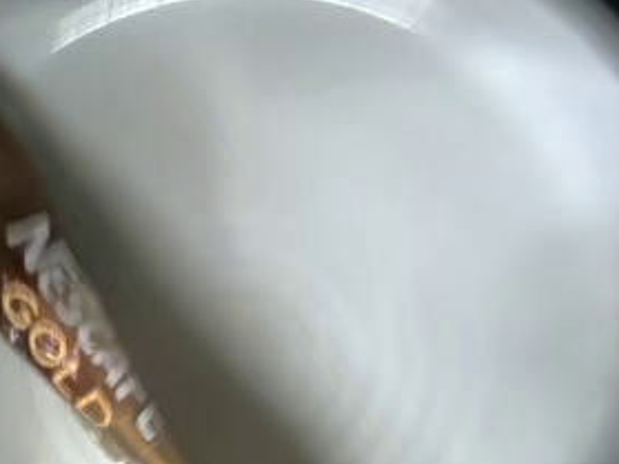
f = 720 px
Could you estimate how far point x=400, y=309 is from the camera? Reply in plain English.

It's about 17.5 cm away.

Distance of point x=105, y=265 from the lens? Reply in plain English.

That's 16.5 cm.

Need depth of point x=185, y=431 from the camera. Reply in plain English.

Estimated at 17.2 cm.

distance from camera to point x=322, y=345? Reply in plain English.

I'd say 17.4 cm.

